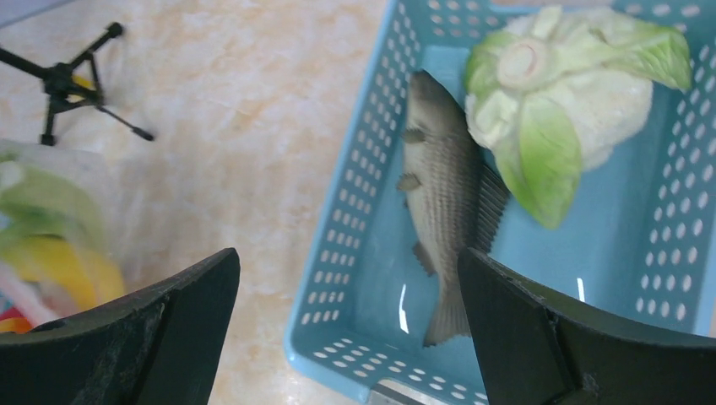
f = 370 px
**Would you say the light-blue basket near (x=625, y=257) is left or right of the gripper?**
Right.

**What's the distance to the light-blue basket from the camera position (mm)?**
252 mm.

